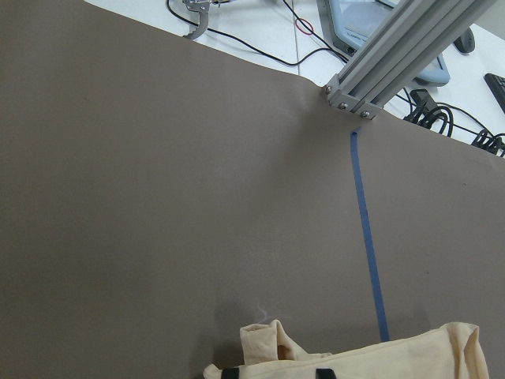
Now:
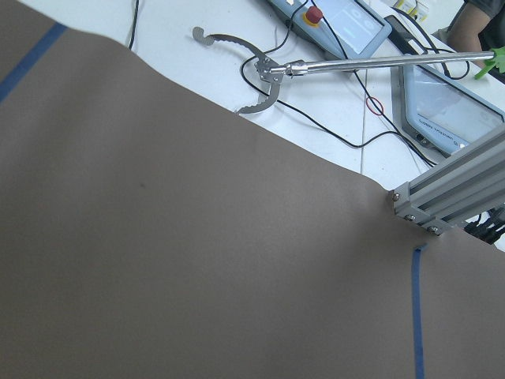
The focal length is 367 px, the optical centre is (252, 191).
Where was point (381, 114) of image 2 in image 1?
[311, 33]
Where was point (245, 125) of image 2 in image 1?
[177, 40]
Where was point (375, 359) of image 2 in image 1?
[328, 221]
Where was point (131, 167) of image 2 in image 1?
[73, 85]
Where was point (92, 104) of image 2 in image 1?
[21, 32]
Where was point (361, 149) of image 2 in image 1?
[297, 67]
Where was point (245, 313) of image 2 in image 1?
[207, 195]
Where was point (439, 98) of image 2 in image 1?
[363, 12]
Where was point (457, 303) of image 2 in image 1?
[394, 173]
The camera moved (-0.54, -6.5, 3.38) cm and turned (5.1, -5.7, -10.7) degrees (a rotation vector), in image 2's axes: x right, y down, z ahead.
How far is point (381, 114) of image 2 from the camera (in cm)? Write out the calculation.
Match in image 1: (311, 33)
Lens distortion: small
Without the rotation = (311, 33) rotated by (-5.1, 5.7, 10.7) degrees = (372, 84)
Shift in y = 84 − 114 = -30 px
Pixels from centre = 84 − 191 = -107 px
Depth = (focal length × move down − pixels from centre × move ahead) / shift = (367 × (-6.5) − (-107) × 3.38) / (-30) = (-2385.5 − (-361.66)) / (-30) = -2023.84 / (-30) = 67.5 cm
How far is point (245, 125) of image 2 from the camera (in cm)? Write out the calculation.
Match in image 1: (177, 40)
Lens distortion: small
Without the rotation = (177, 40) rotated by (-5.1, 5.7, 10.7) degrees = (241, 71)
Shift in y = 71 − 125 = -54 px
Pixels from centre = 71 − 191 = -120 px
Depth = (focal length × move down − pixels from centre × move ahead) / shift = (367 × (-6.5) − (-120) × 3.38) / (-54) = (-2385.5 − (-405.6)) / (-54) = -1979.9 / (-54) = 36.7 cm
